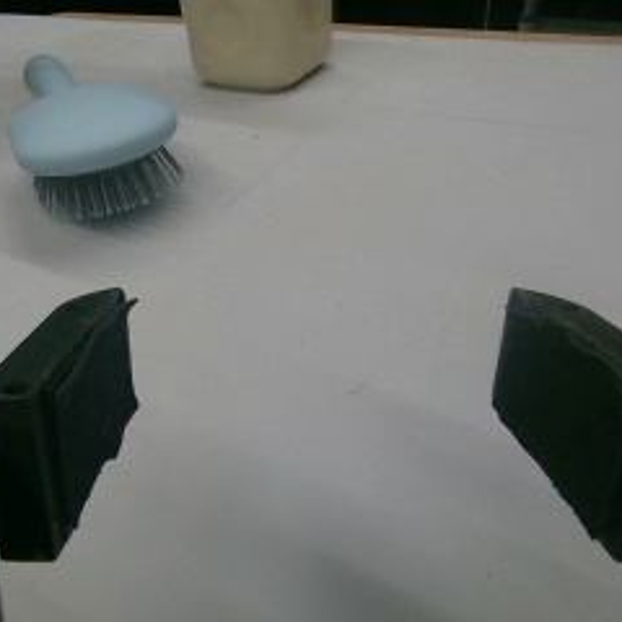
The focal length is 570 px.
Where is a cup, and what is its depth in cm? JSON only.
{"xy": [257, 40], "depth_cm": 33.9}
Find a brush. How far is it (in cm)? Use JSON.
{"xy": [89, 133], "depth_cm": 21.8}
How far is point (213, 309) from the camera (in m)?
0.201
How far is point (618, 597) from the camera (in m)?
0.117
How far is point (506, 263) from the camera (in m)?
0.207
